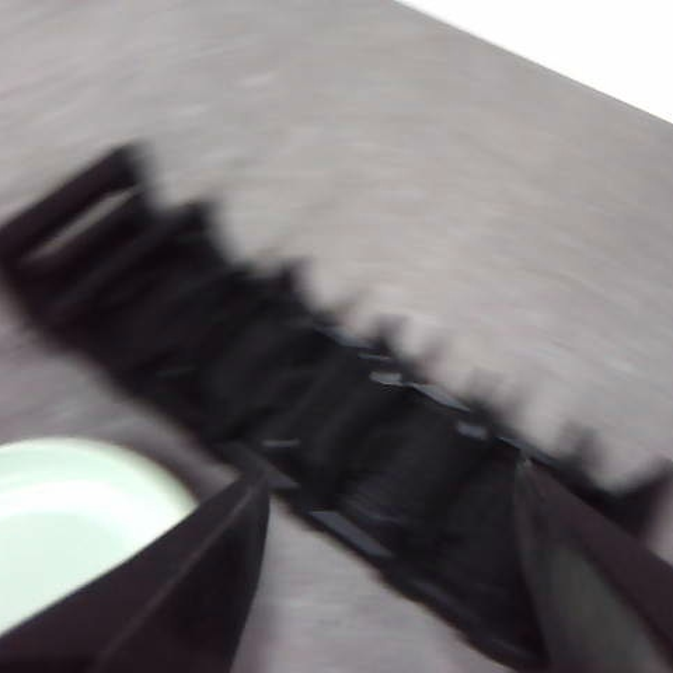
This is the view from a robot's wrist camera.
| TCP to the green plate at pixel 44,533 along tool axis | 18 centimetres |
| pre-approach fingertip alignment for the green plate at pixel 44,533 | Left 19 centimetres / down 16 centimetres |
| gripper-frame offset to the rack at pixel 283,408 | Left 6 centimetres / down 11 centimetres / forward 23 centimetres |
